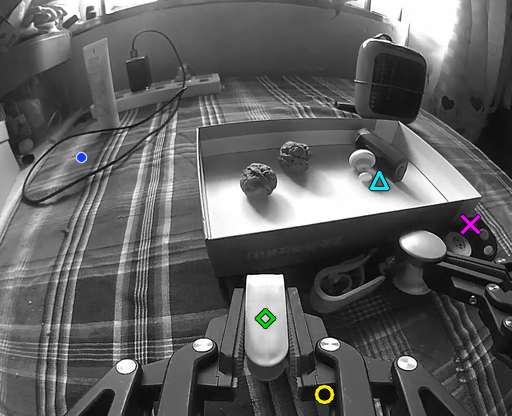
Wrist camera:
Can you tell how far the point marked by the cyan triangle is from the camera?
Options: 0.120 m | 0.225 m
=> 0.225 m
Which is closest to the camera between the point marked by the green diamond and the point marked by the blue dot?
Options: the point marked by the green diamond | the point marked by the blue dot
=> the point marked by the green diamond
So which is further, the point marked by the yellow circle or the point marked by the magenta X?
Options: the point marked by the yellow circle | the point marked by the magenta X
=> the point marked by the magenta X
